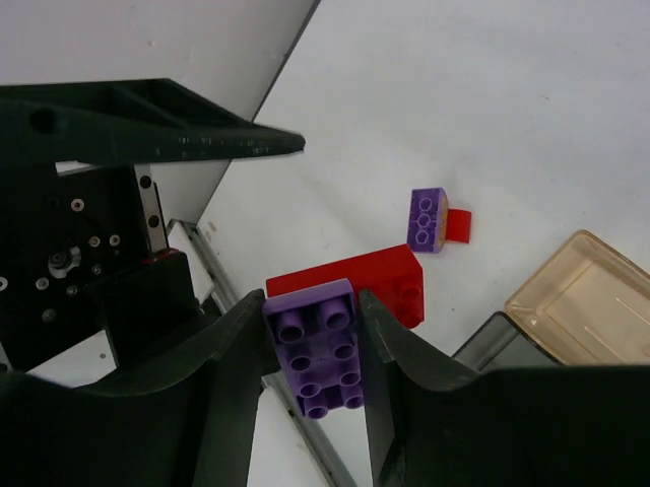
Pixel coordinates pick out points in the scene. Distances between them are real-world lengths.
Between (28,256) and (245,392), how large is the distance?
0.112 m

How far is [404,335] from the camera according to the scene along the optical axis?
0.318ft

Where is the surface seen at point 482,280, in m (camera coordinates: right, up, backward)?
(0.146, -0.032, -0.374)

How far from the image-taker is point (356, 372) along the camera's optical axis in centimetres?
15.4

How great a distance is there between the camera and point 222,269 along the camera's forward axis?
652 millimetres

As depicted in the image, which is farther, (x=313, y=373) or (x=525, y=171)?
(x=525, y=171)

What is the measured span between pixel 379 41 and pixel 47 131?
471 millimetres

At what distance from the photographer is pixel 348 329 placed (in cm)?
14.5

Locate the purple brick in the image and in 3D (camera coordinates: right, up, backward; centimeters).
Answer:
(315,350), at (-0.4, -3.8, -14.6)

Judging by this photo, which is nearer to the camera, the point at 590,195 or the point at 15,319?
the point at 15,319

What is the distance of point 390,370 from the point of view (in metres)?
0.075

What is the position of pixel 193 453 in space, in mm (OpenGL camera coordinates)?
(-22, -34, -65)

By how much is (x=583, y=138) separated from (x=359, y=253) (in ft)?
0.814

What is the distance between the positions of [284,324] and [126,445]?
0.083 meters

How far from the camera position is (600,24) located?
1.121 feet

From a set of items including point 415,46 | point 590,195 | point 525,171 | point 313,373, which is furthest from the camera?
point 415,46

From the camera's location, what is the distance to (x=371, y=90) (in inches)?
19.81

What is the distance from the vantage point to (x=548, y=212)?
1.134 ft
